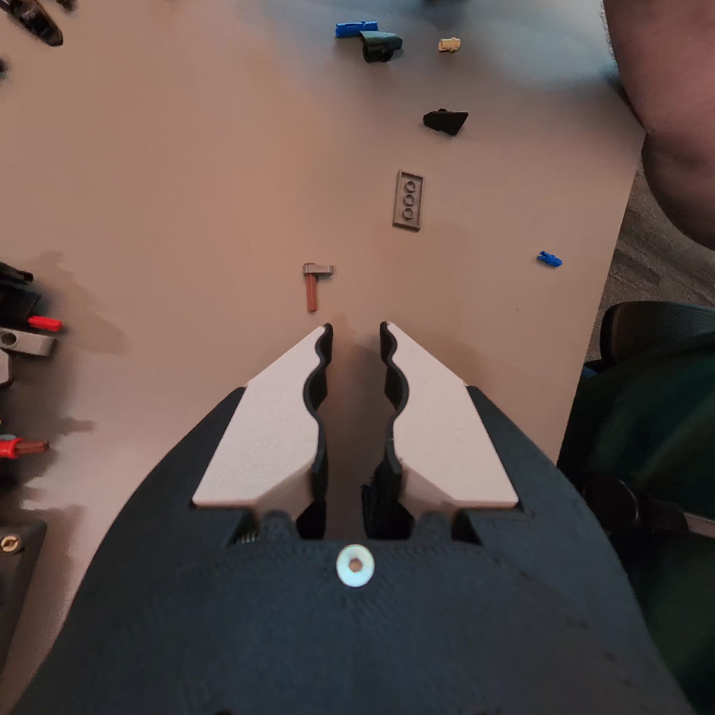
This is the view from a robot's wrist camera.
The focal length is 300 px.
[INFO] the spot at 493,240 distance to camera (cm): 18.3
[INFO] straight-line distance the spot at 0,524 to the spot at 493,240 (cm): 27.1
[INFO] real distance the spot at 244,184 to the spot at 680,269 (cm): 185.9
